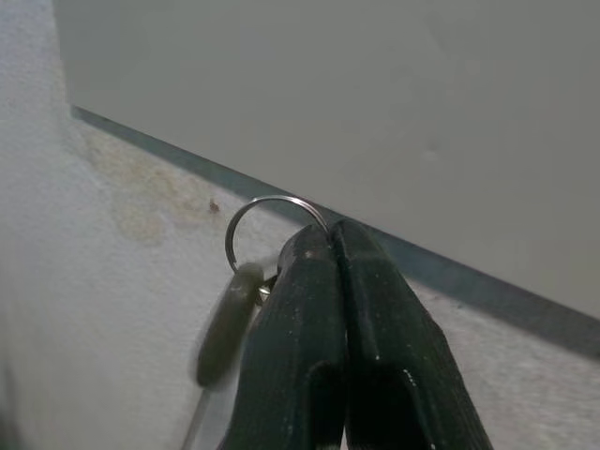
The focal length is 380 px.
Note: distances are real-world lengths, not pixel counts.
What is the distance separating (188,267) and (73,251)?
12.1 centimetres

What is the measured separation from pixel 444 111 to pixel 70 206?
8.58 inches

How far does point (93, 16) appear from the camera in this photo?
5.94 inches

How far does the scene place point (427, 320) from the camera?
0.069 metres

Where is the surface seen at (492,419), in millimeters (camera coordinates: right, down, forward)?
(56, 58, 110)

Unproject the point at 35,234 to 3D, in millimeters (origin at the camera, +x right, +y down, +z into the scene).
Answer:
(-192, 10, 274)

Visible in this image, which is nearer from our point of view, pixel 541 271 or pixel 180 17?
pixel 541 271

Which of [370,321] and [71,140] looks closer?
[370,321]

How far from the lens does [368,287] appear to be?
2.75 inches

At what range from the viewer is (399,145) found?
9.1 cm

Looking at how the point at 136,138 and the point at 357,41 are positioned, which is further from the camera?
the point at 136,138

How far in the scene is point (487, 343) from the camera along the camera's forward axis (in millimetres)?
104

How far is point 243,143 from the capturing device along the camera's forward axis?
12.2cm

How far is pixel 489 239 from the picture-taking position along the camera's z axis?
0.278 ft

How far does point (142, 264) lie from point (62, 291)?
129mm

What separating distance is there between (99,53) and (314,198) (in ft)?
0.384

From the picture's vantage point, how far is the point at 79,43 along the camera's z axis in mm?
164

